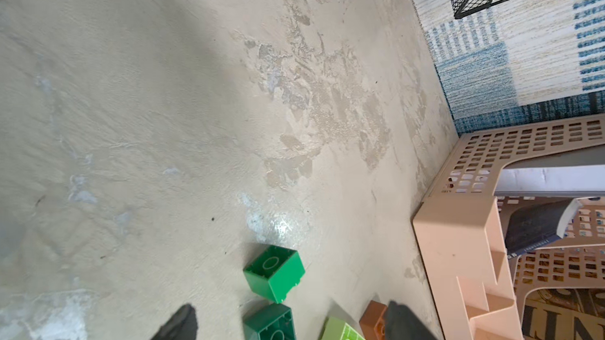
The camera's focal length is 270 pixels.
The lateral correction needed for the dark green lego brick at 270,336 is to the left.
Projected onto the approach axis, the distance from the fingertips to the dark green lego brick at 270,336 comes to 5.8 cm.
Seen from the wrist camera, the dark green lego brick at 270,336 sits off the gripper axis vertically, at 10.0 cm down.
